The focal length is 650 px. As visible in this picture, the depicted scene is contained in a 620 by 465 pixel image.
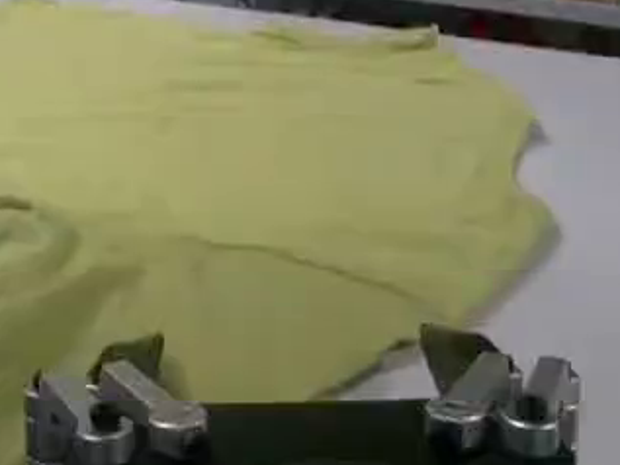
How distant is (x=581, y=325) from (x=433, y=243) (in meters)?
0.07

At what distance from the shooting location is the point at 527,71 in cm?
59.3

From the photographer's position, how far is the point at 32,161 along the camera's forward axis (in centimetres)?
35.3

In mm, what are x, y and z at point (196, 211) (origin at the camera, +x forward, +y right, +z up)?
(323, -57, 10)

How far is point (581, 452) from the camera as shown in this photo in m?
0.22

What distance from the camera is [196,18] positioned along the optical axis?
25.73 inches

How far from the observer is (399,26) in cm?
156.0

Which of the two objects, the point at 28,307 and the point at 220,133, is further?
the point at 220,133

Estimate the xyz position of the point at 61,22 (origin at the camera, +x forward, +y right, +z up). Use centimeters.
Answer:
(58.9, -23.3, 19.7)

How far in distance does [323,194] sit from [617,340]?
0.16m

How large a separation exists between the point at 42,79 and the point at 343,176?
249 millimetres

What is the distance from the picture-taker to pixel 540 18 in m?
1.43

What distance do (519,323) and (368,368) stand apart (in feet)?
0.24

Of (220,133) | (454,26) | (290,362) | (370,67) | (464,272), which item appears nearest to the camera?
(290,362)

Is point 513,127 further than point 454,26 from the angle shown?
No

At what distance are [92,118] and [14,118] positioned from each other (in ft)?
0.16

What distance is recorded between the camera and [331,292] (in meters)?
0.27

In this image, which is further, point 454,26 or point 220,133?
point 454,26

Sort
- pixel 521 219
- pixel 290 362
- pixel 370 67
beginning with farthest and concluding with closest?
pixel 370 67
pixel 521 219
pixel 290 362

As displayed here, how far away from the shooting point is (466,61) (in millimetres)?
605

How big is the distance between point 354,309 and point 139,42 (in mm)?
390

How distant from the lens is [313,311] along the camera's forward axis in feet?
0.85

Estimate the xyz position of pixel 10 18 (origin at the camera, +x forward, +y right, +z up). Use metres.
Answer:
(0.589, -0.282, 0.202)
